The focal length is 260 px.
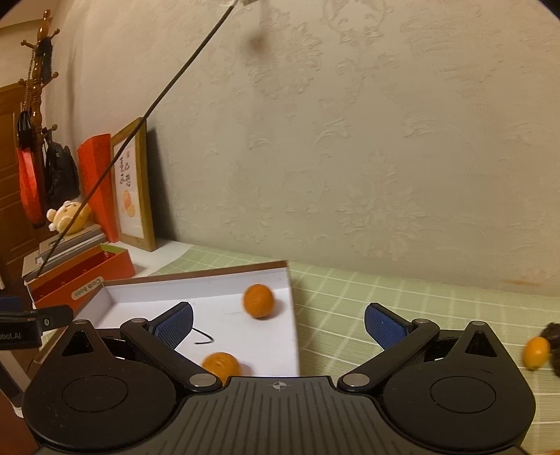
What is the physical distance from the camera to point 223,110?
17.29 inches

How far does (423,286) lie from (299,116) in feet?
1.013

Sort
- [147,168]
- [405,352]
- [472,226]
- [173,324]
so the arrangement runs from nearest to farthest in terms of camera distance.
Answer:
[405,352]
[173,324]
[472,226]
[147,168]

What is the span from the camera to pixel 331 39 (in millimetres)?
286

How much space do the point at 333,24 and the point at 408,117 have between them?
0.176 m

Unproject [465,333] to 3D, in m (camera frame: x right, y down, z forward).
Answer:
(0.065, 0.032, 0.070)

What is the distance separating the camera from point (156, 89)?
51.7cm

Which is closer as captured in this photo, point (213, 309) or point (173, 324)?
point (173, 324)

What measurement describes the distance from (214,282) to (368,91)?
0.350m

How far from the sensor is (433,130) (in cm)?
27.1

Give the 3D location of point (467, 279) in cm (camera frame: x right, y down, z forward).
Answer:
(27.9, 5.4, 31.1)

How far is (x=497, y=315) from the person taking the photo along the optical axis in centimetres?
22.8

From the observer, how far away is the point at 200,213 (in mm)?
587

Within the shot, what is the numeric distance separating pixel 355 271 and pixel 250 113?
1.037ft

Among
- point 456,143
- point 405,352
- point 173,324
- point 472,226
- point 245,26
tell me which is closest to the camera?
point 405,352

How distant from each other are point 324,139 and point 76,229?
86.2cm

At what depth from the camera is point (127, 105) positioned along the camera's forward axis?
614mm

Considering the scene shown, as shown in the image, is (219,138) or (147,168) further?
(147,168)

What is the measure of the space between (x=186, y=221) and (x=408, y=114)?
21.48 inches

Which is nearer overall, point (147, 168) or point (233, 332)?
point (233, 332)

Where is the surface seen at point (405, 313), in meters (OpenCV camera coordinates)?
(0.154, 0.087, 0.282)

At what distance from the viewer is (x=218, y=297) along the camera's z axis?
14.78 inches

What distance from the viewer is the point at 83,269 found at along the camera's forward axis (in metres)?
0.518
